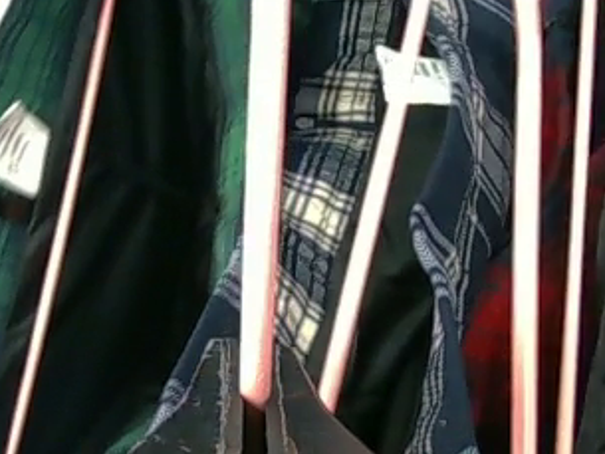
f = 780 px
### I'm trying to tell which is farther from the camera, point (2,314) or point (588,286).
Point (2,314).

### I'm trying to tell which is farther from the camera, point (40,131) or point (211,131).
Point (211,131).

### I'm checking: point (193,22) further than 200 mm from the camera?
Yep.

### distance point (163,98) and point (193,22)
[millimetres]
37 mm.

